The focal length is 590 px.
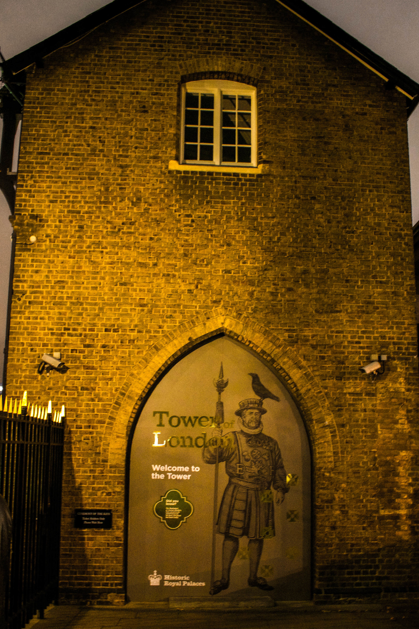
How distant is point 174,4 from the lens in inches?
375

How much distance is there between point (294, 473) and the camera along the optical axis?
27.8 feet

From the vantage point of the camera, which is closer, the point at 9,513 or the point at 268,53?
the point at 9,513

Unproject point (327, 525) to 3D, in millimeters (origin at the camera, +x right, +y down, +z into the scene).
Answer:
(1669, 2983, 8123)

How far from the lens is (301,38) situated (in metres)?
9.57

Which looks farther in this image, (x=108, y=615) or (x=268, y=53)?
(x=268, y=53)

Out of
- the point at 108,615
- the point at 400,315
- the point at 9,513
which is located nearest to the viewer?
the point at 9,513

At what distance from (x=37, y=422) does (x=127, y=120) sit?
4.80m

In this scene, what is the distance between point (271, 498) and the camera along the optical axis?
8.38 m

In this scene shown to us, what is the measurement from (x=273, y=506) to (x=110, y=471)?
7.83ft

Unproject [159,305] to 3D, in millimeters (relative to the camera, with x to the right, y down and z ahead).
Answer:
(-728, -127, 8560)

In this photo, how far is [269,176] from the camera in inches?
357

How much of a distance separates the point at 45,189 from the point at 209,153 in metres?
2.57

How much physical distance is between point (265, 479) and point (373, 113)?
19.4 feet

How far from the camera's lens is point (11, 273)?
37.1 feet

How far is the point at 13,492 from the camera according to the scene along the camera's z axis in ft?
20.1

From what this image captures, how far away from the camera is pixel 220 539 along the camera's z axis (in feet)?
27.1

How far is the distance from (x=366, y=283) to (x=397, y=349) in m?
1.10

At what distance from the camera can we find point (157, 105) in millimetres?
9126

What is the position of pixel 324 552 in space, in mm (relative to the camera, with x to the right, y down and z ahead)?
(1619, 3340, 8058)

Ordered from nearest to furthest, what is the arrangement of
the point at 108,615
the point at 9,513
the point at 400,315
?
the point at 9,513 → the point at 108,615 → the point at 400,315

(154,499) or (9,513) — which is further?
(154,499)

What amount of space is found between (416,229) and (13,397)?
647cm
